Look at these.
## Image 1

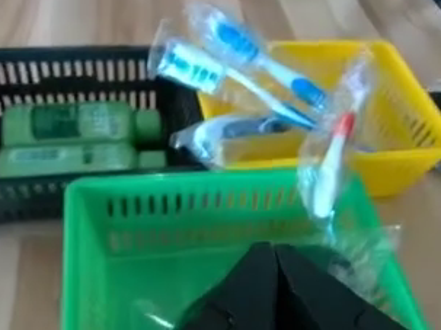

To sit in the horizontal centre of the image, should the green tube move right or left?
Right
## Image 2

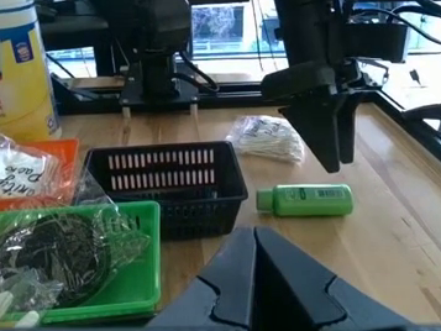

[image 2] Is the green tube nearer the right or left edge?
Right
